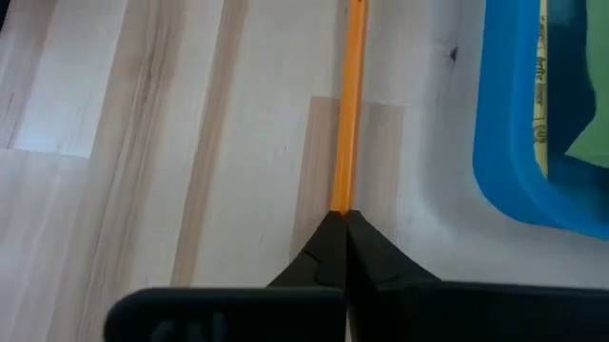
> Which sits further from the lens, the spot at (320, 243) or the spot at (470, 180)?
The spot at (470, 180).
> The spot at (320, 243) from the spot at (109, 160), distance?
About 97 millimetres.
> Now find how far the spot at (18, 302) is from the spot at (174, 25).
About 124 millimetres.
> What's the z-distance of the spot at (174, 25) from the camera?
About 131 millimetres.
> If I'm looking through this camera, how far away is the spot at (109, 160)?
About 122 millimetres.
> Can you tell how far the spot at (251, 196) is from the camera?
About 119 millimetres.
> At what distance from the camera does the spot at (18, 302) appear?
About 113 millimetres.
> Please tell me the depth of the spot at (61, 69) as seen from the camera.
About 128 millimetres.
